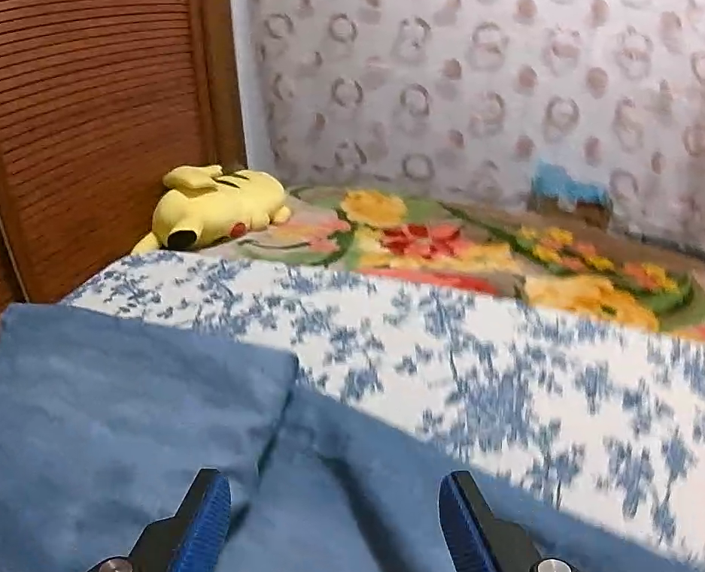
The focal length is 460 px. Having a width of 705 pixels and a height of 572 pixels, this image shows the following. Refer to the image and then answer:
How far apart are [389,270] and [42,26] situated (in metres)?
0.917

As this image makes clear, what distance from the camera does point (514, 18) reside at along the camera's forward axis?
161.4 cm

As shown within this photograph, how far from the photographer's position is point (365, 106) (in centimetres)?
201.6

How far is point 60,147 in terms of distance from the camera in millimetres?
800

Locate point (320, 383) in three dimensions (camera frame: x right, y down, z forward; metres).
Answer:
(-0.022, 0.067, 0.320)

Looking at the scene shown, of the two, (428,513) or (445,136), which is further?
(445,136)

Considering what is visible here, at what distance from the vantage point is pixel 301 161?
2257 millimetres

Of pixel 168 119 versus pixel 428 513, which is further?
pixel 168 119

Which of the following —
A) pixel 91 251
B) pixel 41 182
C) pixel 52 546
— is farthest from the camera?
pixel 91 251

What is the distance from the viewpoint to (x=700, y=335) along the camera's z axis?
813 mm

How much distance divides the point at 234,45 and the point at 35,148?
1.593 metres

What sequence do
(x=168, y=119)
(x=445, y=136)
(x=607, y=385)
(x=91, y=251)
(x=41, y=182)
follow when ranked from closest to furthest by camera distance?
(x=607, y=385)
(x=41, y=182)
(x=91, y=251)
(x=168, y=119)
(x=445, y=136)

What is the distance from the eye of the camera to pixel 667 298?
0.951m

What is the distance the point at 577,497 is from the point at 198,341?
0.808ft

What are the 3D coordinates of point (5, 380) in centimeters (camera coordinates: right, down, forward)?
(-25.0, 5.7, 26.9)

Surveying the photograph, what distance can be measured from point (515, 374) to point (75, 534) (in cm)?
29.3

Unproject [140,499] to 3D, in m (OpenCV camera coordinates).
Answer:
(-0.105, 0.102, 0.199)

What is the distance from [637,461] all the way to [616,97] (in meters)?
1.844

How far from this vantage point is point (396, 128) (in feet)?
6.609

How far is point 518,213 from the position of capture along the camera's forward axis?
1.367 m

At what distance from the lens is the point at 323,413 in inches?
9.87

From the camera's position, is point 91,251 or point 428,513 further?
point 91,251

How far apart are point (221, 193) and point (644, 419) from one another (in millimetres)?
1029
